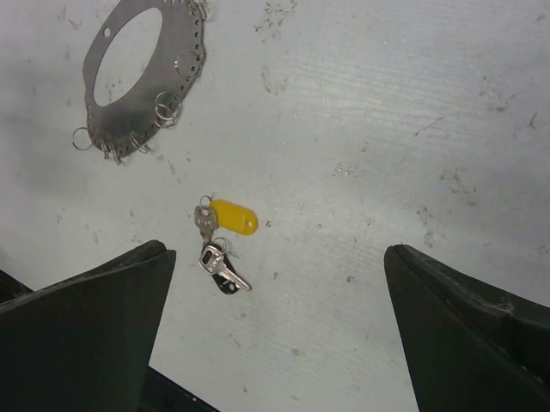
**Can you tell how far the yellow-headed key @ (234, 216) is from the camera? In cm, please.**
Somewhere near 31.5 centimetres.

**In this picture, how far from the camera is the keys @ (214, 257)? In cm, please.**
Approximately 32.7 centimetres.

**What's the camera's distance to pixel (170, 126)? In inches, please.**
Depth: 13.2 inches.

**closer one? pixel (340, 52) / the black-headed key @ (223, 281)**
Pixel (340, 52) is the nearer one.

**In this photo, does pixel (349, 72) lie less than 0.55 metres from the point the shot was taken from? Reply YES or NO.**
YES

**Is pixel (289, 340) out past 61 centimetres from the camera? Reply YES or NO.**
NO

